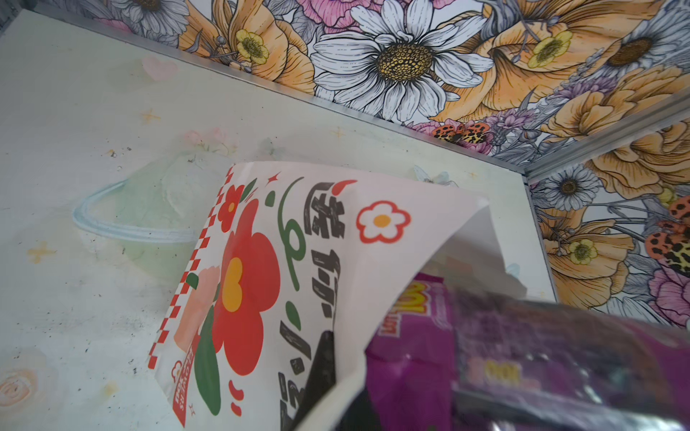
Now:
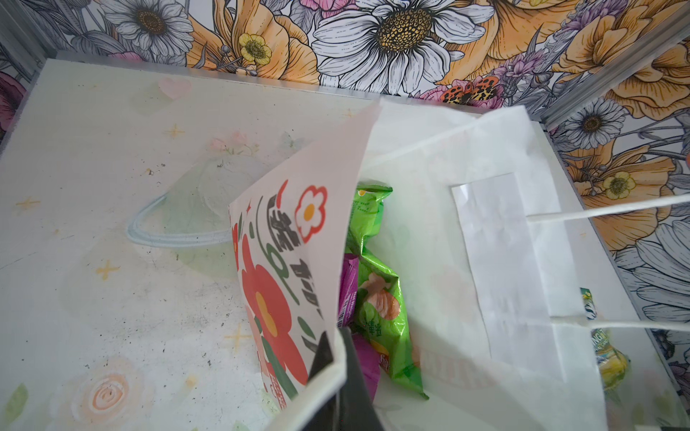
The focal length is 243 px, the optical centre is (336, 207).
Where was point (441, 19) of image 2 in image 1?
[441, 60]
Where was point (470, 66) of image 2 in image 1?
[464, 109]
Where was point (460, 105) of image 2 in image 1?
[450, 143]
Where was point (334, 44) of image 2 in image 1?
[334, 60]
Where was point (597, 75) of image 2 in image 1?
[581, 142]
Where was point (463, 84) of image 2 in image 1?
[455, 124]
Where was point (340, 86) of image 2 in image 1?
[334, 101]
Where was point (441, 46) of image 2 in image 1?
[438, 85]
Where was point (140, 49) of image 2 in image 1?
[129, 20]
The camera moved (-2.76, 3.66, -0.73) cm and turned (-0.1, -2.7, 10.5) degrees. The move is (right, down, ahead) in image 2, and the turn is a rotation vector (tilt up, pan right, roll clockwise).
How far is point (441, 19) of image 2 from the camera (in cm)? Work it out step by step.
In image 1: (441, 60)
Lens distortion: small, but non-square pixels can throw off triangulation
Depth ≈ 45.9 cm
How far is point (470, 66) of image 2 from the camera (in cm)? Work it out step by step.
In image 1: (464, 109)
Lens distortion: small, but non-square pixels can throw off triangulation
Depth ≈ 55.7 cm
